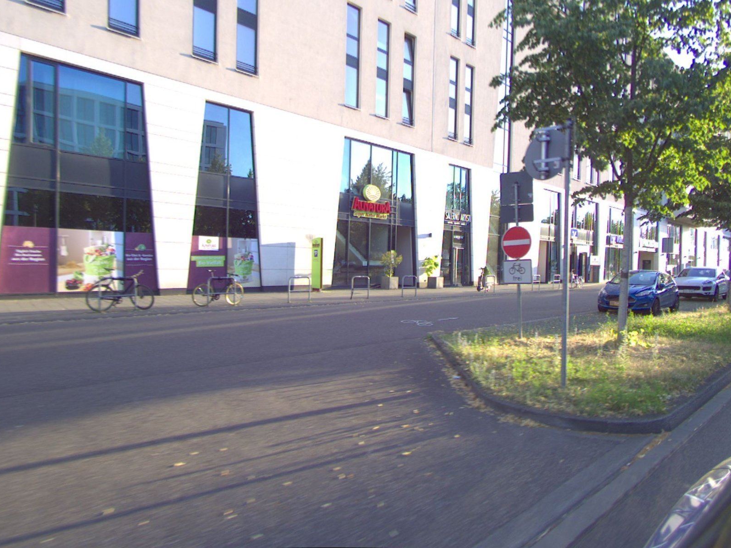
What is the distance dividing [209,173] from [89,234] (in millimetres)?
4577

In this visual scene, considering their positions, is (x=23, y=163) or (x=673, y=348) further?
(x=23, y=163)

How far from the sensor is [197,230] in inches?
635

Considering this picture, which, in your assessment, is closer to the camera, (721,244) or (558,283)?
(558,283)

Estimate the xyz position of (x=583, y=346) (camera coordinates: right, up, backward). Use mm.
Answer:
(3633, -1171, -7887)

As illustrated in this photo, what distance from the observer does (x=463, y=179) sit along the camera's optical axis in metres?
27.3

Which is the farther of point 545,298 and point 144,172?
point 545,298

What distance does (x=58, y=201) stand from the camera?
13.0 meters

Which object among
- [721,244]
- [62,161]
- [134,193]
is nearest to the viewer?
[62,161]

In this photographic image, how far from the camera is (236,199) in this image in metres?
17.1

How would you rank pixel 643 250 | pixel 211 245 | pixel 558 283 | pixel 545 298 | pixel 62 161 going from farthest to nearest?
pixel 643 250
pixel 558 283
pixel 545 298
pixel 211 245
pixel 62 161

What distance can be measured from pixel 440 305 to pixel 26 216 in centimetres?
1299

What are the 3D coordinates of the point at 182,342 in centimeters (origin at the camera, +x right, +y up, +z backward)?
(-327, -117, -789)

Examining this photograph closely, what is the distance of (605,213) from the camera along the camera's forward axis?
42.2m

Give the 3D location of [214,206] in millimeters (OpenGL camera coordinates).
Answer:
(-5599, 2403, -16471)

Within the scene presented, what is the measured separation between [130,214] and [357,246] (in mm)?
12929

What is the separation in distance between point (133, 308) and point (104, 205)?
4460mm

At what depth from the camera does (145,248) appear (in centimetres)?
1483

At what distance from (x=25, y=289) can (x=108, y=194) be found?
11.8 feet

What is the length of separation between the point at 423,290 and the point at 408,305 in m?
6.10

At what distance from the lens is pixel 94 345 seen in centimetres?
734

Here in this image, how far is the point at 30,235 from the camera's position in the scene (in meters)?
12.6

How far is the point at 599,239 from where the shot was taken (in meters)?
42.2
